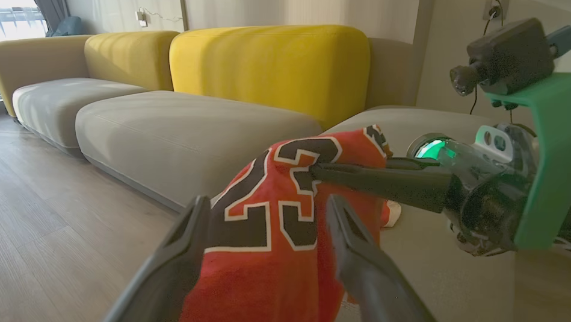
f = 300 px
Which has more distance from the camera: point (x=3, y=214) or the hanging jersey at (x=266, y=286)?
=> Point (x=3, y=214).
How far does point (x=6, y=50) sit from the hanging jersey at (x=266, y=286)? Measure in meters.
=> 2.91 m.
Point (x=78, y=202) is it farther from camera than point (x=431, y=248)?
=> Yes.
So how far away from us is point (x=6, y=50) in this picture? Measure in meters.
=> 2.03 m.
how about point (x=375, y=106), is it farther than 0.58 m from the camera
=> Yes.
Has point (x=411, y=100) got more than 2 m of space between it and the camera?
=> No.
